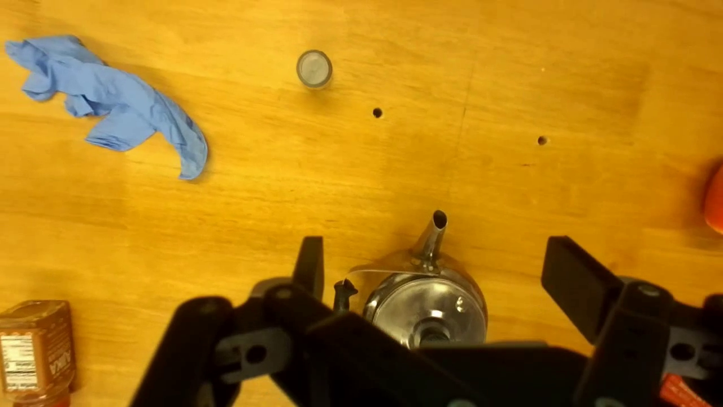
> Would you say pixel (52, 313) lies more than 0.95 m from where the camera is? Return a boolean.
False
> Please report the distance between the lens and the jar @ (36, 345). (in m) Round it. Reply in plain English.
The camera is 0.37 m from the jar @ (36, 345).
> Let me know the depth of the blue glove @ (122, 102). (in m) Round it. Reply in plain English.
The blue glove @ (122, 102) sits about 0.37 m away.
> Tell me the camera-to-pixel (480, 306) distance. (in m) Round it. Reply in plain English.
Approximately 0.34 m.
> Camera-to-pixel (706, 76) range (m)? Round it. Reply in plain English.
0.39 m from the camera.
